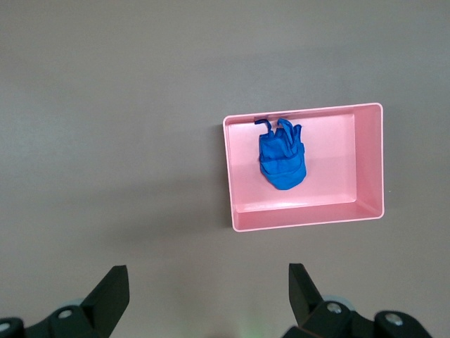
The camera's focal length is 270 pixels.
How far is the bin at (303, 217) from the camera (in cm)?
58.2
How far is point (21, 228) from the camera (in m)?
0.670
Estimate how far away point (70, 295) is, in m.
0.698
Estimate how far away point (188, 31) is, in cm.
60.6
